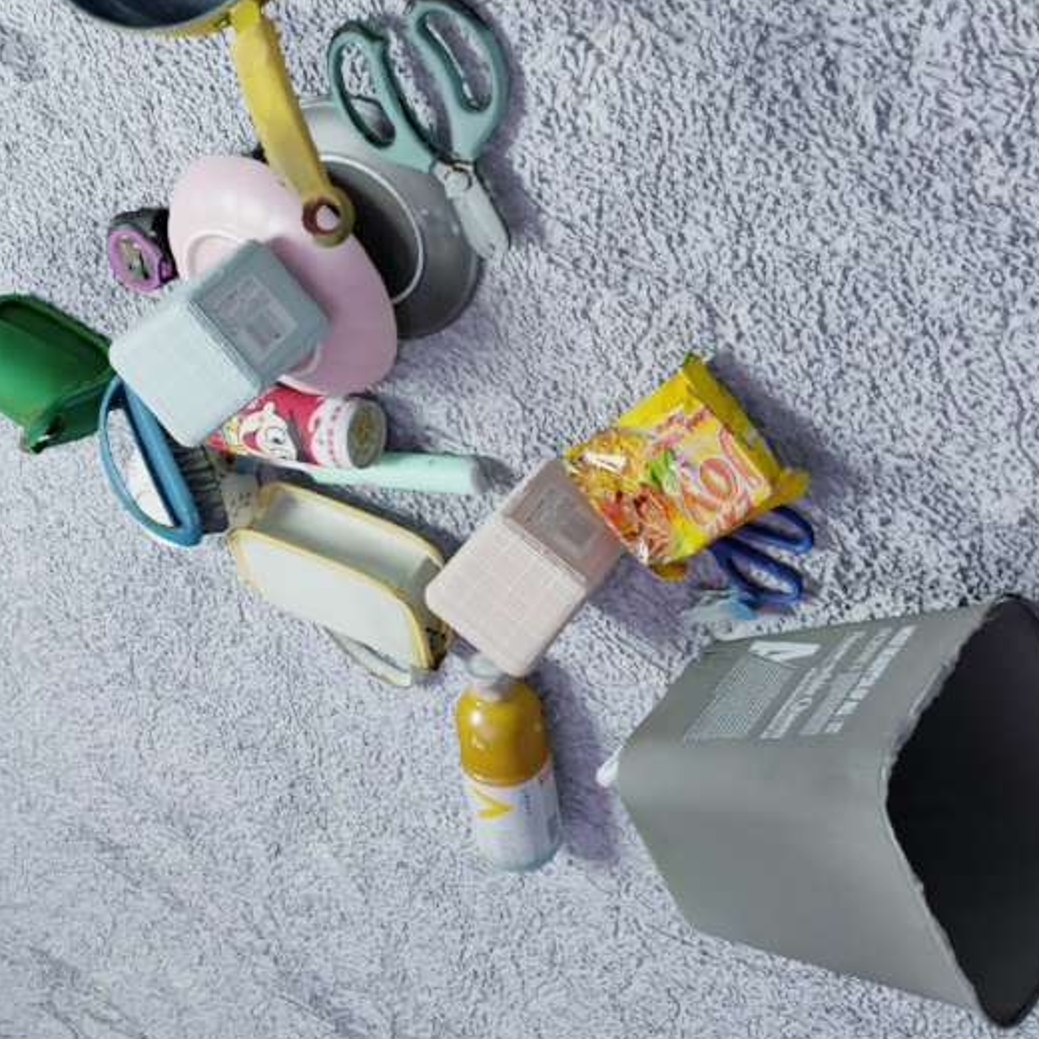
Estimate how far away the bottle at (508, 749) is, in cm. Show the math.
Opposite edges: (484, 655), (518, 871)
Actual size parallel to the image plane ≈ 16.3 cm
Apparent size = √((518 − 484)² + (871 − 655)²) = 219 px
Focal length ≈ 1830 px
Distance = focal length × actual size / apparent size = 1830 × 16.3 / 219 = 136.2 cm
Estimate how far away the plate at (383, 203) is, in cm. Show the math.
Opposite edges: (323, 96), (428, 337)
Actual size parallel to the image plane ≈ 17.0 cm
Apparent size = √((428 − 323)² + (337 − 96)²) = 263 px
Distance = focal length × actual size / apparent size = 1830 × 17.0 / 263 = 118.3 cm
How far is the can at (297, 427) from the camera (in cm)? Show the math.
Opposite edges: (213, 432), (383, 453)
Actual size parallel to the image plane ≈ 12.2 cm
Apparent size = √((383 − 213)² + (453 − 432)²) = 171 px
Distance = focal length × actual size / apparent size = 1830 × 12.2 / 171 = 130.6 cm
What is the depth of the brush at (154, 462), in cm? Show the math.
Opposite edges: (98, 415), (224, 527)
Actual size parallel to the image plane ≈ 12.4 cm
Apparent size = √((224 − 98)² + (527 − 415)²) = 169 px
Distance = focal length × actual size / apparent size = 1830 × 12.4 / 169 = 134.3 cm
